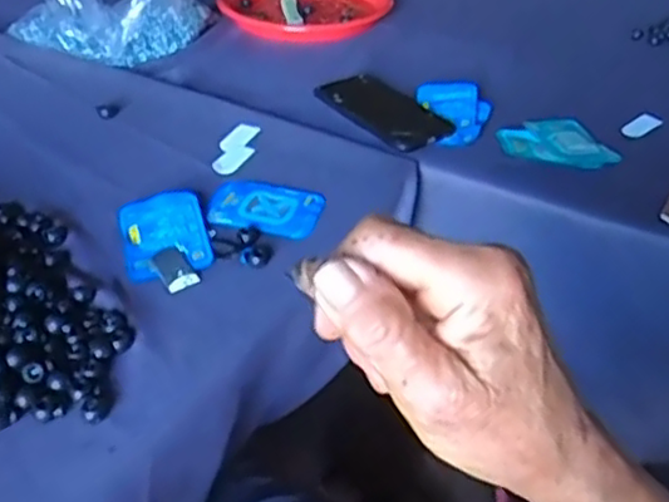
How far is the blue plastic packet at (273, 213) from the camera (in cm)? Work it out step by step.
Endpoints: (211, 197), (319, 217)
Physical span ≈ 9.5 cm
Span in pixels = √((319 − 211)² + (217 − 197)²) = 110 px
Focal length ≈ 770 px
Distance = focal length × physical span / span in pixels = 770 × 9.5 / 110 = 66.5 cm
